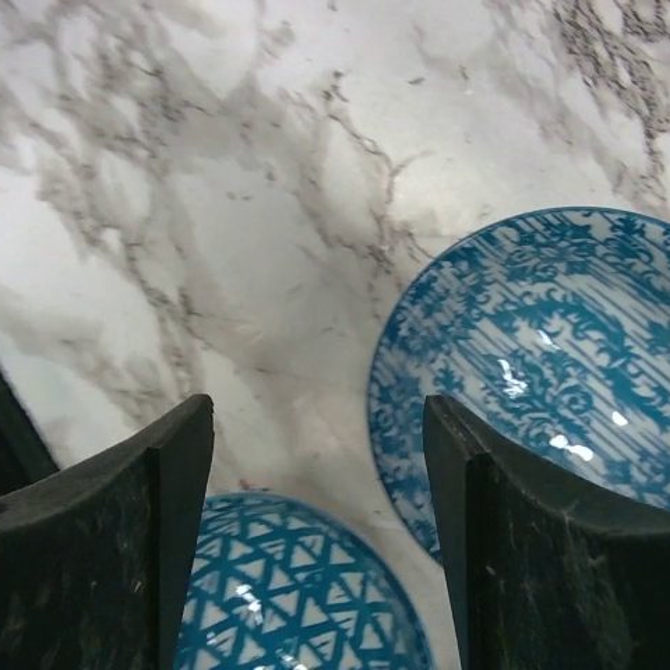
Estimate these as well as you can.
The fingertips would come level with the blue bowl at pixel (596, 331) after a forward move of forty-three millimetres.
The left-right offset of the blue bowl at pixel (596, 331) with respect to the end effector is ninety-seven millimetres to the right.
